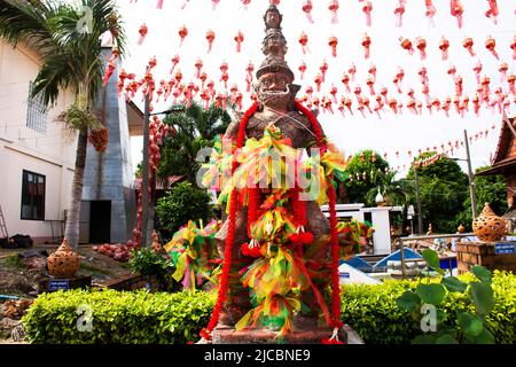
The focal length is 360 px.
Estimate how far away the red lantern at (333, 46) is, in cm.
604.3
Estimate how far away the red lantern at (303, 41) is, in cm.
595.7
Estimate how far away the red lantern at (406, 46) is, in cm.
614.8
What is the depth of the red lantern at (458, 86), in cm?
726.6
